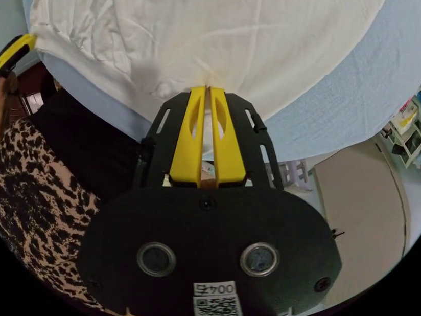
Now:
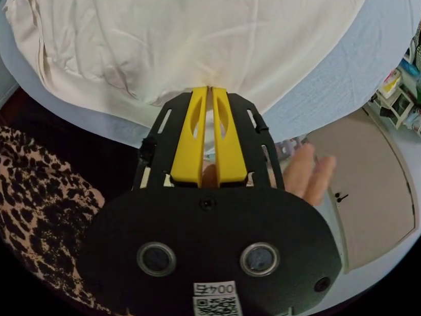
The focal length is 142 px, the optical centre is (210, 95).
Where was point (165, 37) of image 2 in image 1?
[169, 31]
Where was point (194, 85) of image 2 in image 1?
[193, 83]
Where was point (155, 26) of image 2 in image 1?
[161, 19]
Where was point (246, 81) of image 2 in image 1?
[245, 83]
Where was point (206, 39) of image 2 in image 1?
[207, 36]
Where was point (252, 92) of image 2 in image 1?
[251, 95]
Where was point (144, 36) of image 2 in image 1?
[151, 28]
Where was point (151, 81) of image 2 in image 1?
[153, 71]
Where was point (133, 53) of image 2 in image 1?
[140, 42]
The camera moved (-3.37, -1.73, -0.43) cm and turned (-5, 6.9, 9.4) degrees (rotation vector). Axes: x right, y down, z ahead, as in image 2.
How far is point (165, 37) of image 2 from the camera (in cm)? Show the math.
Match in image 1: (169, 31)
Lens distortion: too large to triangulate
Depth by eye ≈ 16.6 cm
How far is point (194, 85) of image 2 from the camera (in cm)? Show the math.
Match in image 1: (193, 83)
Lens distortion: small
Without the rotation = (193, 83) rotated by (5, -6.9, -9.4) degrees = (172, 74)
Disparity in x = 172 - 194 = -22 px
Pixels from centre = 172 - 210 = -38 px
Depth = (focal length * move right - pixels from centre * move ahead) / disparity = (142 * (-3.37) - (-38) * (-0.43)) / (-22) = (-478.54 - 16.34) / (-22) = -494.88 / (-22) = 22.5 cm
